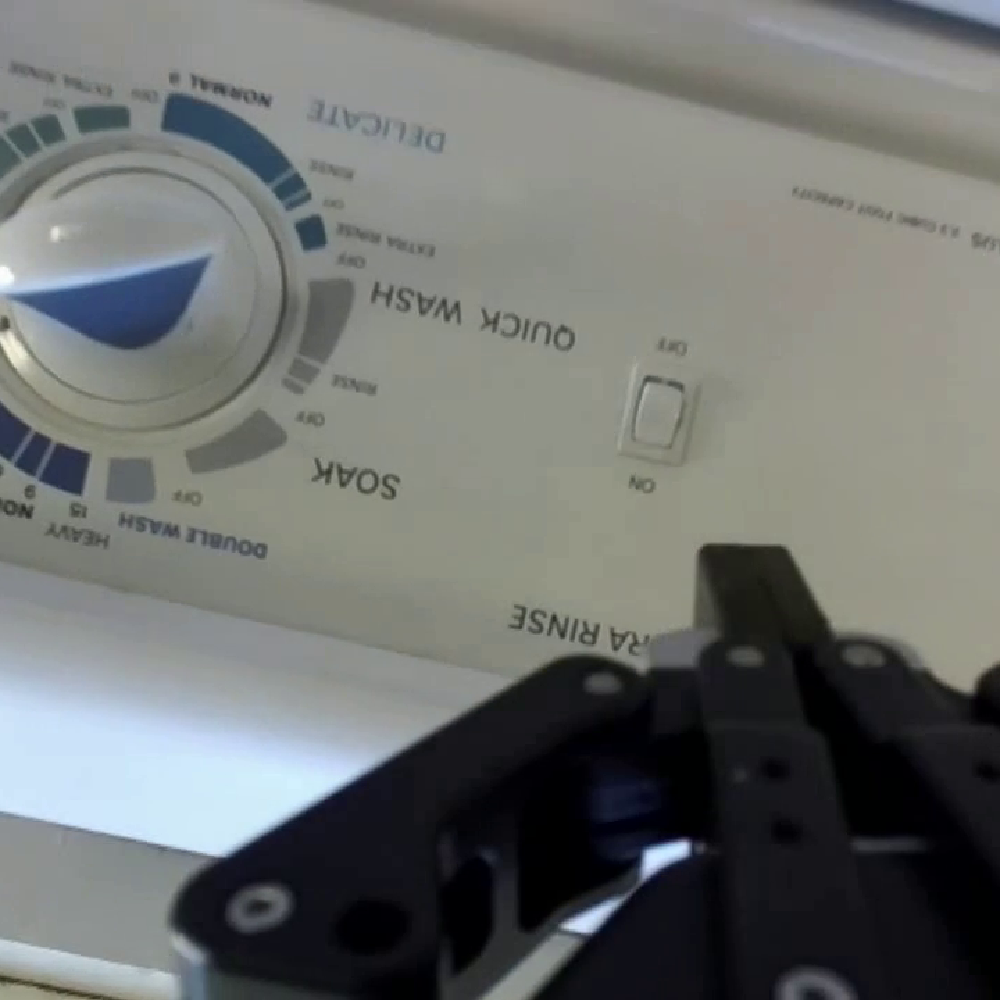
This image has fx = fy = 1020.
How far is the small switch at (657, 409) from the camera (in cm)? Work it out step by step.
Actual size ≈ 1.6 cm
Edges: (652, 446), (663, 379)
Apparent size = sqrt((663 - 652)^2 + (446 - 379)^2) = 68 px
Distance = focal length * actual size / apparent size = 1020 * 1.6 / 68 = 24.0 cm
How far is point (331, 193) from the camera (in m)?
0.235
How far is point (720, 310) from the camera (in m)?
0.241
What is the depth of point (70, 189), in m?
0.227
